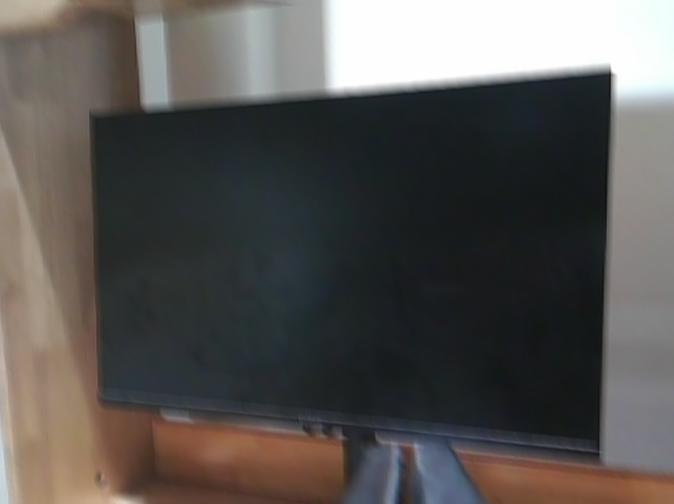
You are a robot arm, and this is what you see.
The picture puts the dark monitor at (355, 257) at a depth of 661 mm.
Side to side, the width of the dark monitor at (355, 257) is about 326 mm.
